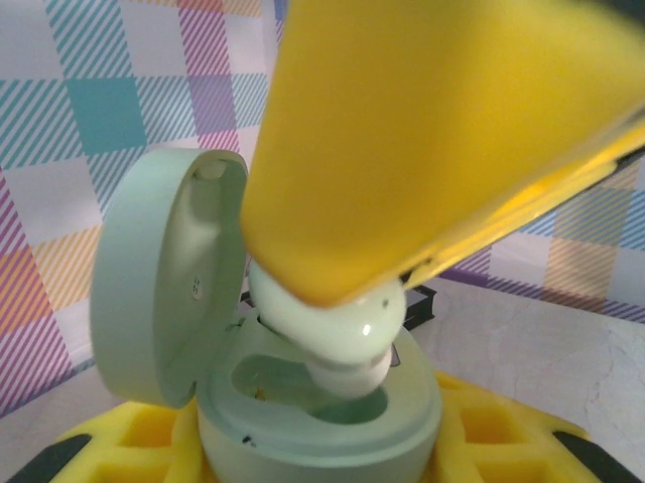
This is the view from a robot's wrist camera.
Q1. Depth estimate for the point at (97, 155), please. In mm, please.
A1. 495 millimetres or so.

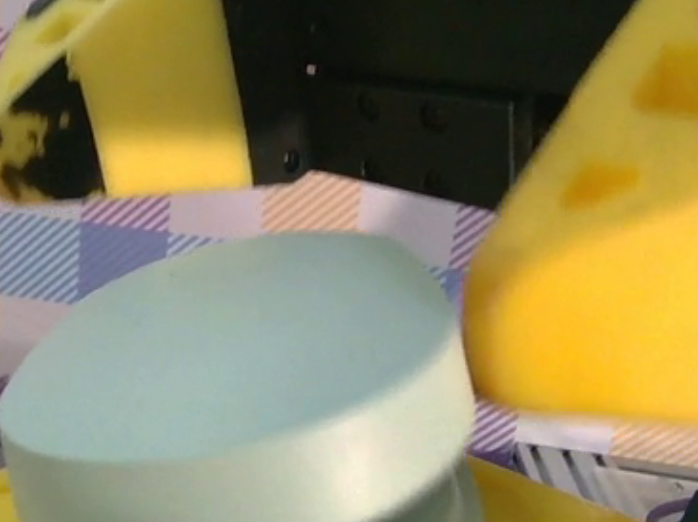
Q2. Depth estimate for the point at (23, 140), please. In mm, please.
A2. 113 millimetres or so.

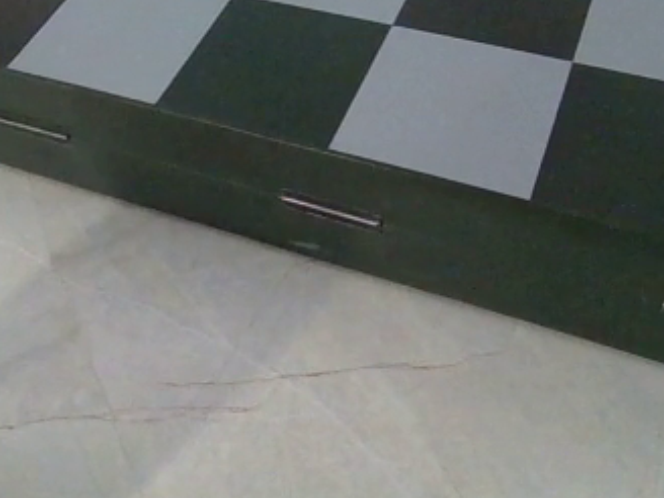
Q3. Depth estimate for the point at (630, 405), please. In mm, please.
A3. 169 millimetres or so.

